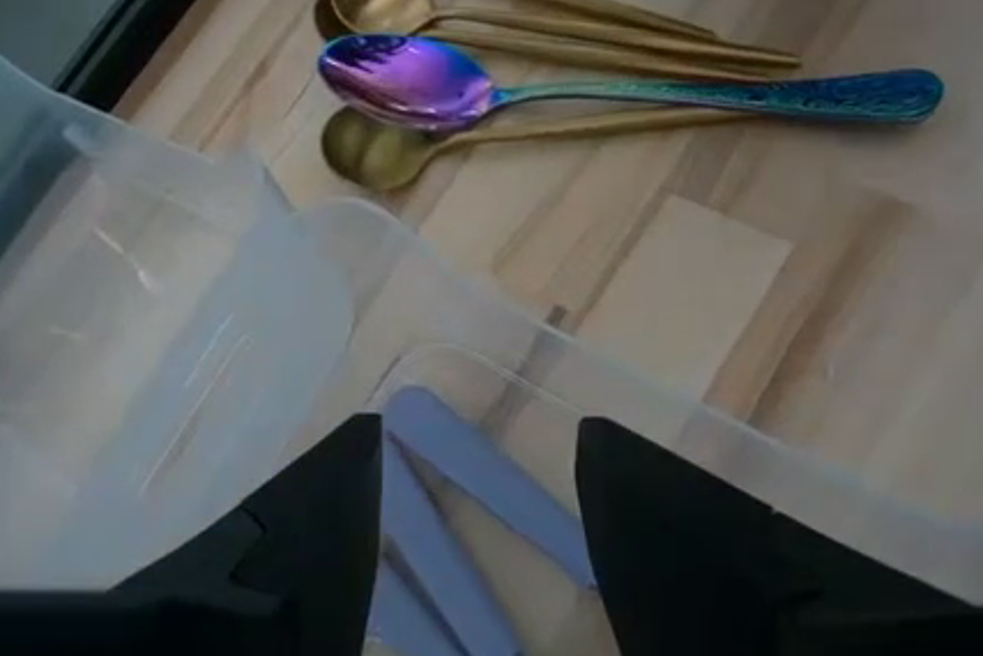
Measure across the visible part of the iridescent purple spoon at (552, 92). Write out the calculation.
Actual size ≈ 20.0 cm
Edge pixels: (322, 77), (928, 117)
Apparent size = √((928 − 322)² + (117 − 77)²) = 607 px
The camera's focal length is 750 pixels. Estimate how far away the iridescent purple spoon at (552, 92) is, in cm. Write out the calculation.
Distance = focal length × actual size / apparent size = 750 × 20.0 / 607 = 24.7 cm
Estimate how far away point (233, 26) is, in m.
0.345
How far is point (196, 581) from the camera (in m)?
0.060
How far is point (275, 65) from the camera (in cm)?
32.7
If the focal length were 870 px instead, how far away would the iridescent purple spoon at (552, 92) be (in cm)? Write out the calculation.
Distance = focal length × actual size / apparent size = 870 × 20.0 / 607 = 28.7 cm
